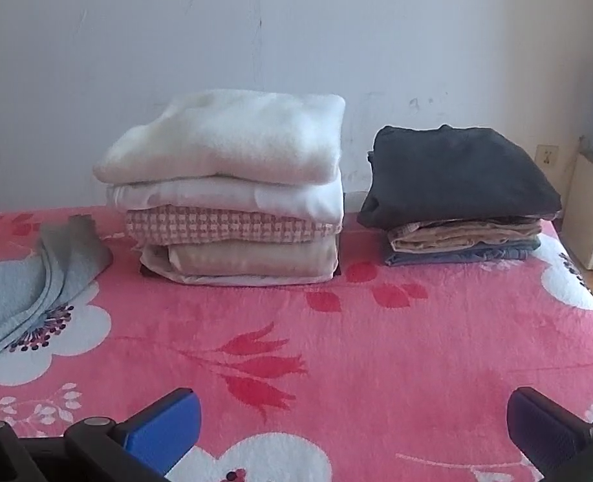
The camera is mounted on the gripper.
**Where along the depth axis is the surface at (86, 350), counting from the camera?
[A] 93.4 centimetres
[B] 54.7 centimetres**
B

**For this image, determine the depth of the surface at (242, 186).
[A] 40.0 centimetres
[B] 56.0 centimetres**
B

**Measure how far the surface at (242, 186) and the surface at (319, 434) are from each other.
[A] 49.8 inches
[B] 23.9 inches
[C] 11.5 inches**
C

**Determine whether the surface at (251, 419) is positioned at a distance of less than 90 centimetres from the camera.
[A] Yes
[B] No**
A

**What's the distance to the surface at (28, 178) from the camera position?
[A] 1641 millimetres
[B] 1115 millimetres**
A

